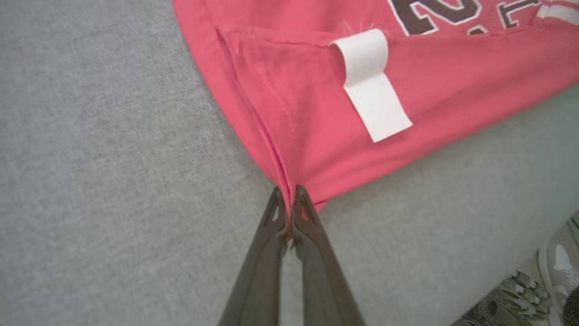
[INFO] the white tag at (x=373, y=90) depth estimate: 120 mm
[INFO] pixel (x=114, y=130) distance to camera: 108 mm
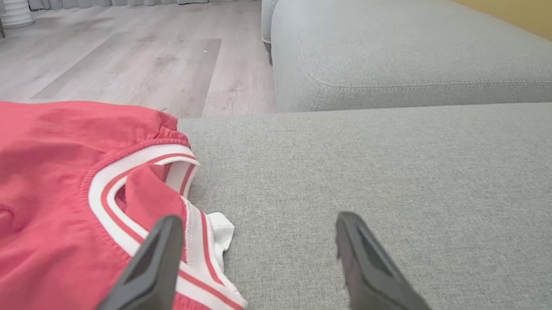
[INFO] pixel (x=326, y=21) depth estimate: 985 mm
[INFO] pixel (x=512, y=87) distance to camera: 696 mm
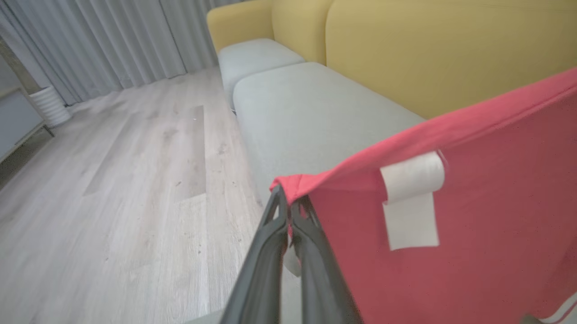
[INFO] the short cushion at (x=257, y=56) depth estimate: 1587 mm
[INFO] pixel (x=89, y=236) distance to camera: 991 mm
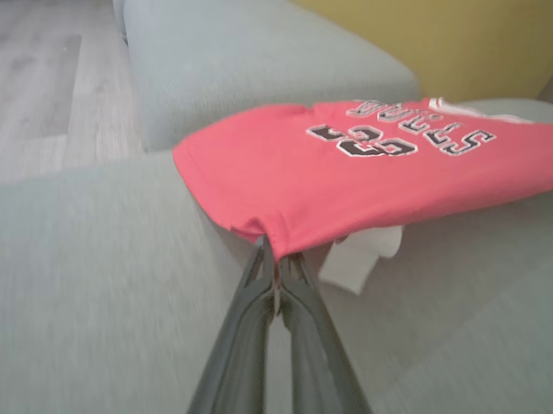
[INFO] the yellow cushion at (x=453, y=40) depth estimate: 584 mm
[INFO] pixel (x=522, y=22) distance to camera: 512 mm
